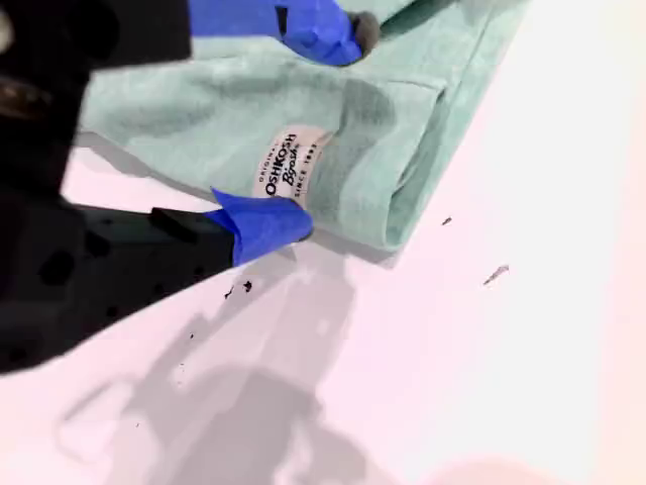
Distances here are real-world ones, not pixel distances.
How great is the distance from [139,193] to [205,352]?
0.074 metres

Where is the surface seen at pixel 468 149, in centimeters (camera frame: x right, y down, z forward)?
(3.8, -2.9, 13.4)

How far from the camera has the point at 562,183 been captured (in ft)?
0.403

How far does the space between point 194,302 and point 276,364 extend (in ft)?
0.120

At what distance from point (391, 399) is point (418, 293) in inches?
1.25

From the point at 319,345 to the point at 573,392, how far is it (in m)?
0.065

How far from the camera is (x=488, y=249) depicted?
122 millimetres

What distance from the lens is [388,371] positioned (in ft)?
0.390

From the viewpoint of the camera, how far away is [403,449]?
112mm

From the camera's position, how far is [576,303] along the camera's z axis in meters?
0.112

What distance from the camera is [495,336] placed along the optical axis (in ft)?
0.376

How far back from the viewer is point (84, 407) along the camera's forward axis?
0.458 ft

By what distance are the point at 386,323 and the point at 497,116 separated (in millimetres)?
77

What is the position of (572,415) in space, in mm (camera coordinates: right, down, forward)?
(53, 47, 105)

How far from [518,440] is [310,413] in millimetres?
53

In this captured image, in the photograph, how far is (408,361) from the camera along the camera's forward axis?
4.66 inches

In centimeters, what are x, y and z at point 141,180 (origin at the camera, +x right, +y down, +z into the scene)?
(-7.8, -2.3, 16.8)

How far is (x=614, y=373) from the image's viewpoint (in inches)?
4.13
